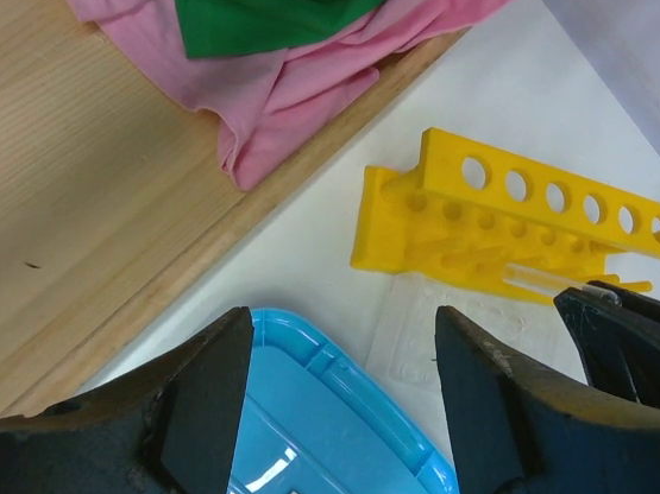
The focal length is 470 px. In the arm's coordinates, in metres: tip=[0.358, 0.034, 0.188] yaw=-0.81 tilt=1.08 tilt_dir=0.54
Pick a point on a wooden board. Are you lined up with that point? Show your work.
Wooden board: pixel (99, 206)
Where the gripper would land if lowered vertically: (250, 325)
Gap right in the picture: about -0.093 m
Gap up in the picture: about 0.072 m
Picture right, in the arm's axes = (cos(yaw), sin(yaw)) = (cos(-0.81), sin(-0.81)) = (0.689, -0.724)
Picture up, in the arm's axes = (-sin(yaw), cos(yaw)) = (0.724, 0.689)
Move = gap right * picture right + gap up * picture up = -0.093 * (0.689, -0.724) + 0.072 * (0.724, 0.689) = (-0.012, 0.117) m
Target = tip + move = (0.358, 0.034) + (-0.012, 0.117) = (0.346, 0.151) m
Length of the move = sqrt((-0.012)^2 + 0.117^2) = 0.118 m
Lined up (within 0.02 m)? 0.118 >= 0.02, so no
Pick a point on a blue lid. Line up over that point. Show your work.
Blue lid: pixel (324, 437)
Where the gripper would land if lowered vertically: (250, 325)
Gap right in the picture: about 0.051 m
Gap up in the picture: about -0.074 m
Picture right, in the arm's axes = (cos(yaw), sin(yaw)) = (cos(-0.81), sin(-0.81)) = (0.689, -0.724)
Picture up, in the arm's axes = (-sin(yaw), cos(yaw)) = (0.724, 0.689)
Move = gap right * picture right + gap up * picture up = 0.051 * (0.689, -0.724) + (-0.074) * (0.724, 0.689) = (-0.018, -0.088) m
Target = tip + move = (0.358, 0.034) + (-0.018, -0.088) = (0.340, -0.054) m
Length of the move = sqrt((-0.018)^2 + (-0.088)^2) = 0.090 m
Lined up before the move (within 0.02 m)? 0.090 >= 0.02, so no
